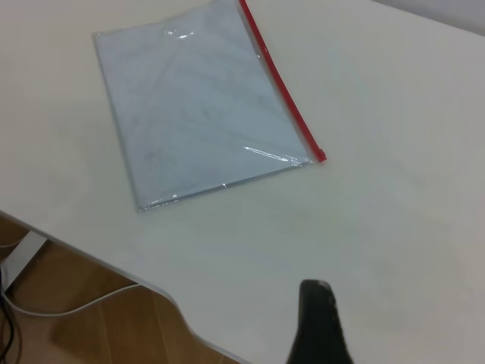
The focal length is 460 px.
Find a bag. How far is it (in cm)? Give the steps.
Location: (201, 106)
Edge pixels: (115, 122), (280, 77)
Size in pixels = √((280 - 115)² + (122 - 77)²) = 171 px
Real size ≈ 23.1 cm
Depth = focal length · real size / size in pixels = 460 · 23.1 / 171 = 62.1 cm
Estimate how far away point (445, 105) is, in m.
0.622
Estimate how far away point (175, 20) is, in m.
0.700
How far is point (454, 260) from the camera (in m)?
0.503
